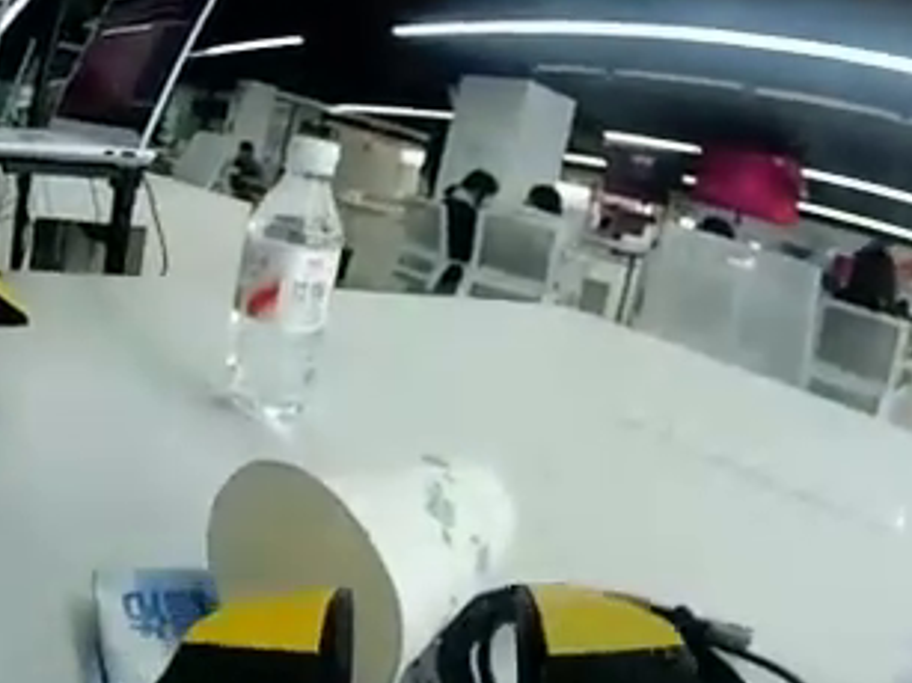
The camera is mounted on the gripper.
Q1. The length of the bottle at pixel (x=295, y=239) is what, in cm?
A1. 17.7cm.

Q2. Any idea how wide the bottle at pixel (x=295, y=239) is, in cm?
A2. 5.5cm.

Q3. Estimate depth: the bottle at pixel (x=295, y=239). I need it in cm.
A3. 36.8cm.

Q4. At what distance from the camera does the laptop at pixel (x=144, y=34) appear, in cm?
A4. 74.2cm.

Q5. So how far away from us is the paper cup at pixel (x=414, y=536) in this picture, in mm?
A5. 160mm.

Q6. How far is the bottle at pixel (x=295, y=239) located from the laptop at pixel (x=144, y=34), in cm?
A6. 59.1cm.

